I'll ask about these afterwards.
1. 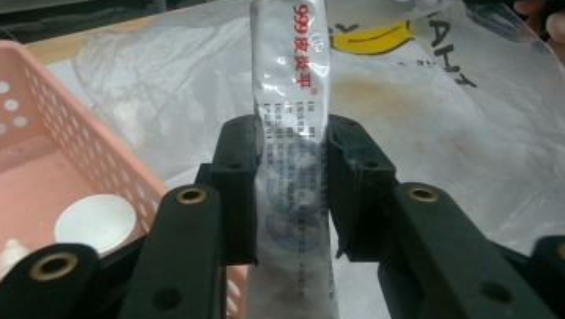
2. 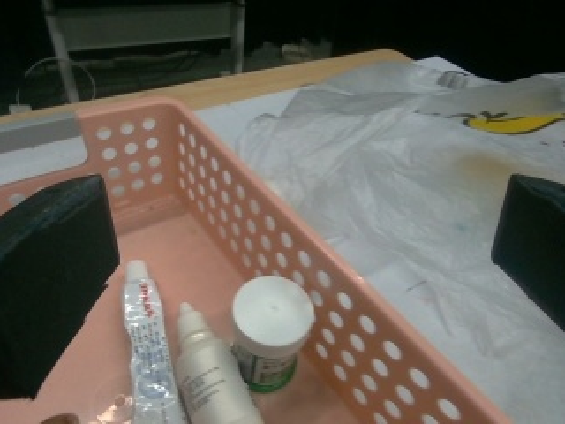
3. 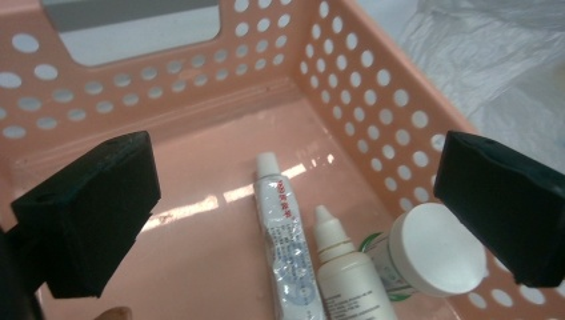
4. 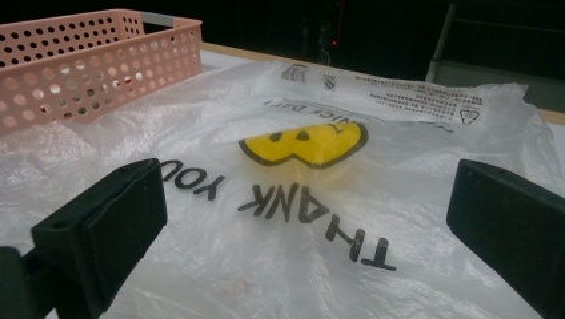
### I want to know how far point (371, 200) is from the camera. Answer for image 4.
Somewhere near 8.8 in.

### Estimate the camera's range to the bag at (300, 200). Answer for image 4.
Somewhere near 8.5 in.

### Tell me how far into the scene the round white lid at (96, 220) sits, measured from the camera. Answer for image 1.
Its depth is about 7.0 in.

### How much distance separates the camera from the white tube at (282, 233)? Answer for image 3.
About 6.2 in.

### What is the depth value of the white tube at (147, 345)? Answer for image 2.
The white tube at (147, 345) sits about 8.1 in away.

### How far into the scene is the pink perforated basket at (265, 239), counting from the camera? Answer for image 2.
Its depth is about 8.8 in.

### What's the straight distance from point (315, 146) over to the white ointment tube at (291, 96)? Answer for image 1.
My estimate is 0.6 in.

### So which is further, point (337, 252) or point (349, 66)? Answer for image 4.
It's point (349, 66).

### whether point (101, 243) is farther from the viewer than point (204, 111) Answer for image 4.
No.

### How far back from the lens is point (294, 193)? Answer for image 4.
Around 8.6 in.

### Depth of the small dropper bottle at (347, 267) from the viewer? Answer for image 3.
The small dropper bottle at (347, 267) sits about 5.6 in away.

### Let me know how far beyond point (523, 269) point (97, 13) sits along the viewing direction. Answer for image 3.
by 2.7 in

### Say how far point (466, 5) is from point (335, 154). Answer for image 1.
It comes to 7.8 in.

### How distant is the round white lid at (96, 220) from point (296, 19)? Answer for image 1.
Just about 6.0 in.

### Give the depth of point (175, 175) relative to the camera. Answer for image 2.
Around 11.8 in.

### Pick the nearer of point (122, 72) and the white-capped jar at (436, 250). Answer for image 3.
Looks like the white-capped jar at (436, 250).

